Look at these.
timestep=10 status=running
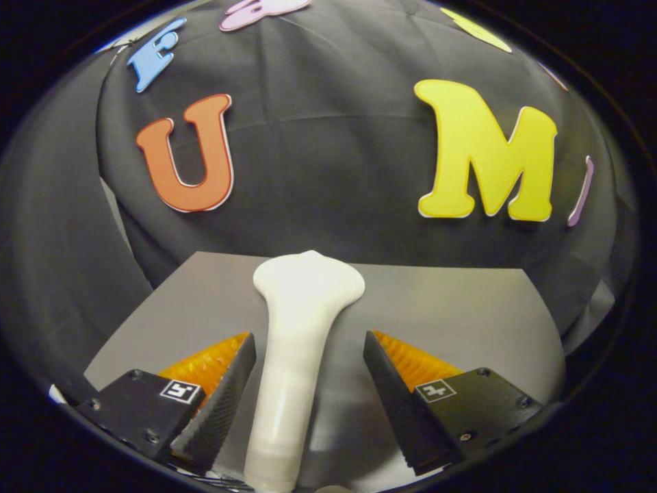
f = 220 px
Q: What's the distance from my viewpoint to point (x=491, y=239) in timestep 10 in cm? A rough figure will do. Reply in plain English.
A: 41 cm or so.
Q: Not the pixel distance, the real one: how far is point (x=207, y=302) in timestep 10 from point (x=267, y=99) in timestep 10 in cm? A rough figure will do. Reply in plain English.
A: About 38 cm apart.
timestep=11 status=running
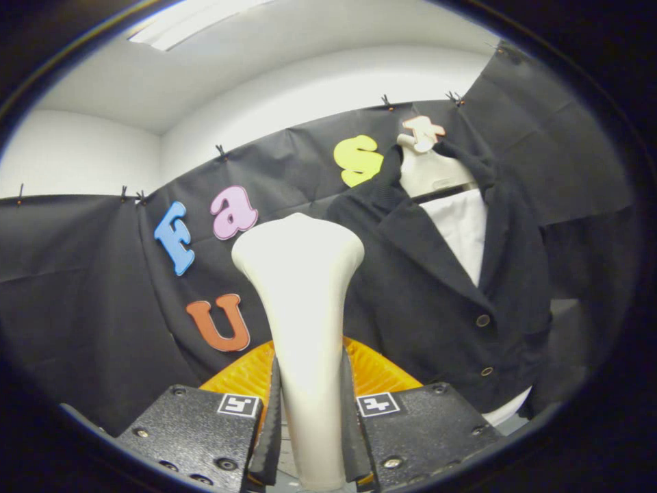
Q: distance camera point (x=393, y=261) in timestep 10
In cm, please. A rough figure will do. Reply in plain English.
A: About 47 cm.
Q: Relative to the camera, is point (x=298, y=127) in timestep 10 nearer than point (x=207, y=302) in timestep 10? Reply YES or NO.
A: NO
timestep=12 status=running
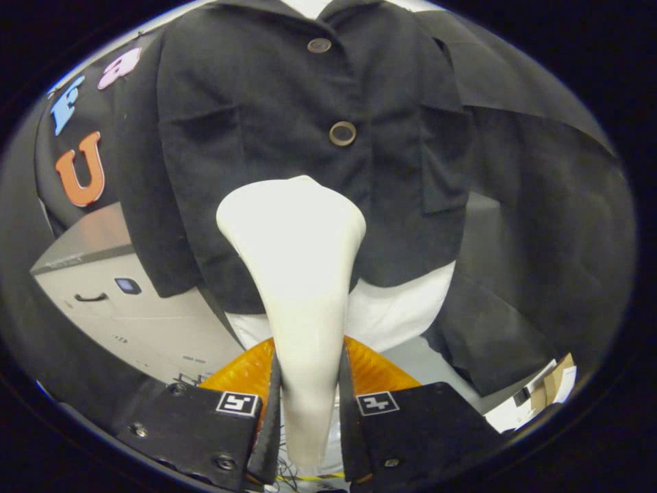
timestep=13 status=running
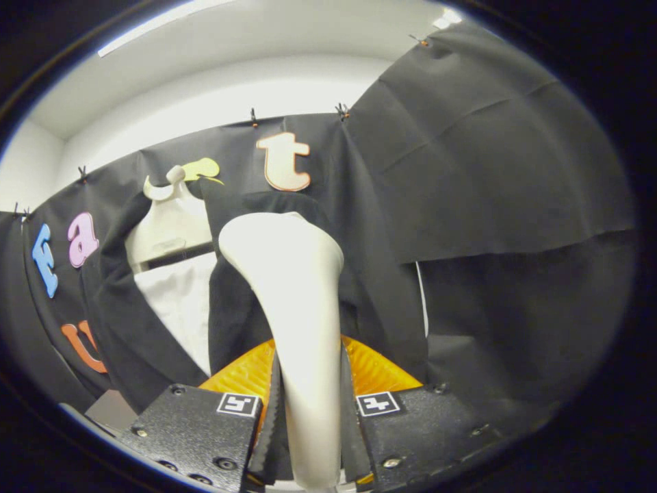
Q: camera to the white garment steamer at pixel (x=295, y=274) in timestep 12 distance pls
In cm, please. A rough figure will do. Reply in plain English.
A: The camera is 12 cm from the white garment steamer at pixel (x=295, y=274) in timestep 12.
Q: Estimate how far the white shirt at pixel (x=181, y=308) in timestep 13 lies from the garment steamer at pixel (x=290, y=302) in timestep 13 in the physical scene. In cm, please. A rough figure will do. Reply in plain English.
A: Approximately 16 cm.
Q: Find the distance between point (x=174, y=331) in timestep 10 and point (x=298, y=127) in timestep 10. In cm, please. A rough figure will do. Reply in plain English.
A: 38 cm or so.
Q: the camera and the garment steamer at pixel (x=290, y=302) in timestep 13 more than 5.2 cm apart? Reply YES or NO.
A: YES
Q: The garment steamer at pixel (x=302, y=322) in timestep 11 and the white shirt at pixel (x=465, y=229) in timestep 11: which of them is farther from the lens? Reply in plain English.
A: Farther: the white shirt
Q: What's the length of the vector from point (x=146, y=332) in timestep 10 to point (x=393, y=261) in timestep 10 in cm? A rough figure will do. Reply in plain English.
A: Estimated: 46 cm.
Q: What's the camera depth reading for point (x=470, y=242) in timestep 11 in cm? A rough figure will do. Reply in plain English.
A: About 29 cm.
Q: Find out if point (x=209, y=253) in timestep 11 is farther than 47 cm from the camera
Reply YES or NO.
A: YES
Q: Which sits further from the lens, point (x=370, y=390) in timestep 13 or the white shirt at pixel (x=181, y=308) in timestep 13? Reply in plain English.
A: The white shirt at pixel (x=181, y=308) in timestep 13 is farther.
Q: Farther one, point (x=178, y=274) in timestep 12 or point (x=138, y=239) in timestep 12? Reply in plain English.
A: That would be point (x=178, y=274) in timestep 12.
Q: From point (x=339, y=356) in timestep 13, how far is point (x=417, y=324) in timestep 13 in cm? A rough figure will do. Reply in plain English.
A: Approximately 81 cm.
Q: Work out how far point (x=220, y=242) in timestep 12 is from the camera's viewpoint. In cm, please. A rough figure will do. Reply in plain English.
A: Looks like 17 cm.
